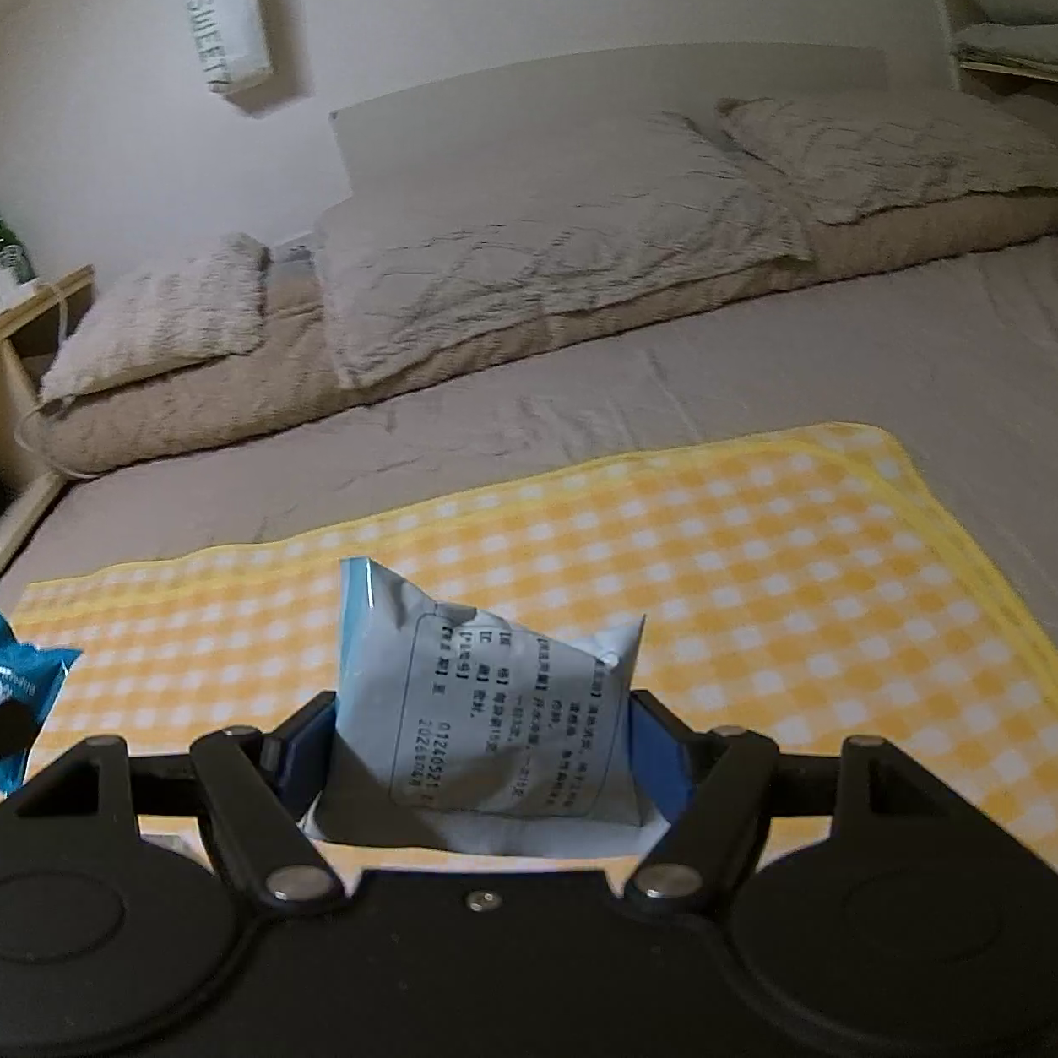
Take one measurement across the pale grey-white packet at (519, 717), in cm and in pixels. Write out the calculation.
True span ≈ 5.7 cm
Endpoints: (337, 699), (627, 728)
Apparent span = √((627 - 337)² + (728 - 699)²) = 291 px
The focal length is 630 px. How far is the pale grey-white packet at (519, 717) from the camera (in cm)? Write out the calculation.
Depth = focal length · true span / apparent span = 630 · 5.7 / 291 = 12.3 cm
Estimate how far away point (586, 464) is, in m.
0.569
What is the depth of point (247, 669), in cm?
48.2
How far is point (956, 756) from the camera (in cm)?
26.7
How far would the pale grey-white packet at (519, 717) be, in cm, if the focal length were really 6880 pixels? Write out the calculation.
Depth = focal length · true span / apparent span = 6880 · 5.7 / 291 = 134.8 cm
